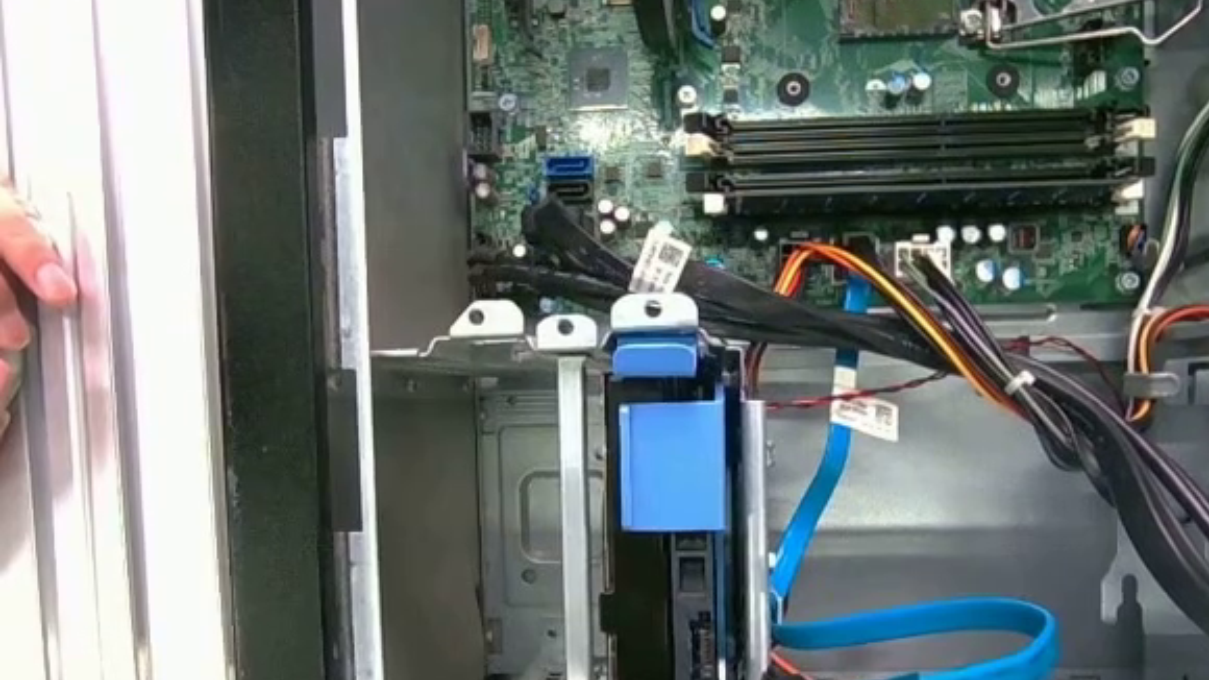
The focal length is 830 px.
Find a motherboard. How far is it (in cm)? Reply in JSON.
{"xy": [766, 90], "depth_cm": 30.2}
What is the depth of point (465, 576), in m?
0.297
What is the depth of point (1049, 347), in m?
0.306
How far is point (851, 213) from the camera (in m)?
0.294
